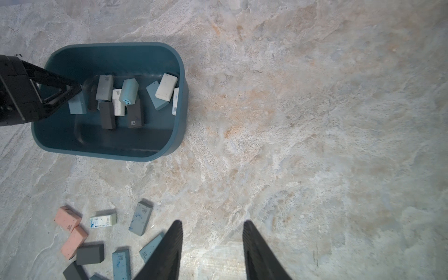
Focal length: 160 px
### Determine whether the teal eraser near 128,95 lies to the left or right of the gripper fingers in image coordinates.
left

### gripper stays still: does the white eraser near 164,93 need to go right to line up with it? Yes or no?
yes

